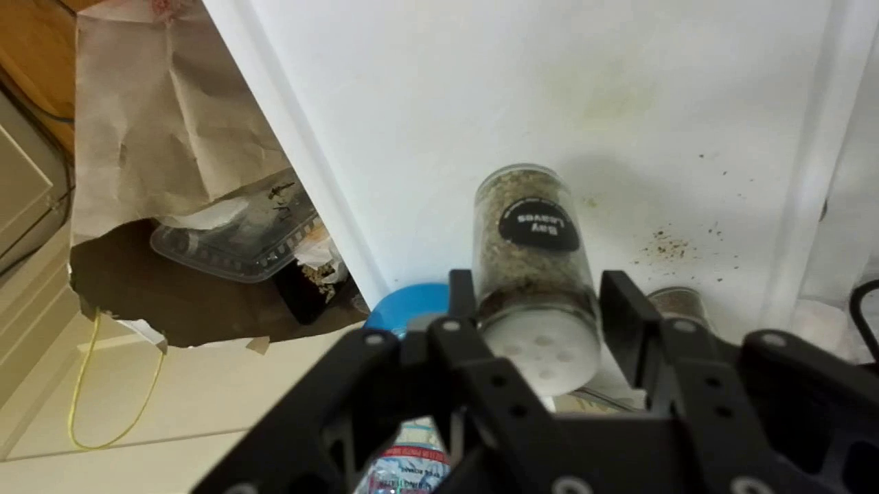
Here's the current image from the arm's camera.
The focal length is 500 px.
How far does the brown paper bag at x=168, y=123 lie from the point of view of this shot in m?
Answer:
0.463
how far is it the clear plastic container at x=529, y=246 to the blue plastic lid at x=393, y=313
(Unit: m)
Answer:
0.181
